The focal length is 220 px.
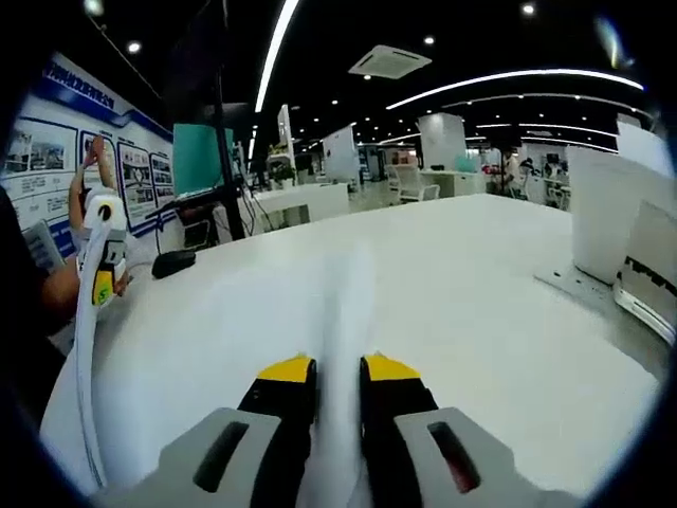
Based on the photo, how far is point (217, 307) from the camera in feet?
0.698

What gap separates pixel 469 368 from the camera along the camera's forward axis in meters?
0.107

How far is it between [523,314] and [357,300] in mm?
152

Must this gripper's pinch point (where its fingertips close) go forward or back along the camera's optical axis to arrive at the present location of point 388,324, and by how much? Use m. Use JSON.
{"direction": "forward", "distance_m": 0.035}

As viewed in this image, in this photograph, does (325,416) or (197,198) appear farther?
(197,198)

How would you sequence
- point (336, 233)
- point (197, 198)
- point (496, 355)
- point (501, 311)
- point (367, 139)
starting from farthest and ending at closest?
point (367, 139)
point (197, 198)
point (336, 233)
point (501, 311)
point (496, 355)

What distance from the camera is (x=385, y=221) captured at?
45.1 cm

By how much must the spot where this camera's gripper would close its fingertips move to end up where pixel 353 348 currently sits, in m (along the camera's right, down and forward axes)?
(-0.001, 0.003, 0.006)

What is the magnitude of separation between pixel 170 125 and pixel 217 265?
15.465 ft

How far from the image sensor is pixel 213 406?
0.100 meters

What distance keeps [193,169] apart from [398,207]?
0.662 meters

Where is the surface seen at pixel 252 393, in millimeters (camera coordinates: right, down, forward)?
(-33, 53, 70)

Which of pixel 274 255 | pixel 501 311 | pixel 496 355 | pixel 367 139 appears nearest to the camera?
pixel 496 355

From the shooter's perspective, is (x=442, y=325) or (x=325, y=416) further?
(x=442, y=325)

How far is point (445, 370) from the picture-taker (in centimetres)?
11.1

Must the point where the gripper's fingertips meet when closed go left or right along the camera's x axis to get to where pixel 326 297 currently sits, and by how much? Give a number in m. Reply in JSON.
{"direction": "left", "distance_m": 0.022}

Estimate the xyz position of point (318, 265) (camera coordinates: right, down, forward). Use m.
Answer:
(-0.024, 0.010, 0.284)

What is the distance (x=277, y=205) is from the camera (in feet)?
5.920

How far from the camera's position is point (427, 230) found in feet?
1.201

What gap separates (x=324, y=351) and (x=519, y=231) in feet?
1.301

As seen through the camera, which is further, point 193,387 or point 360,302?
point 360,302

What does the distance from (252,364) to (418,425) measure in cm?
12.3

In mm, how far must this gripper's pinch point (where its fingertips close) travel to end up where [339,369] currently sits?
18

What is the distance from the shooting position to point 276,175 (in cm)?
290.6

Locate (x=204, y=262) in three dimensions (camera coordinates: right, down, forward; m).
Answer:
(-0.247, 0.010, 0.362)

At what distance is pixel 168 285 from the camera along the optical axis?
0.286 metres

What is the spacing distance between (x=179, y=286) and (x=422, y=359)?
1.100ft
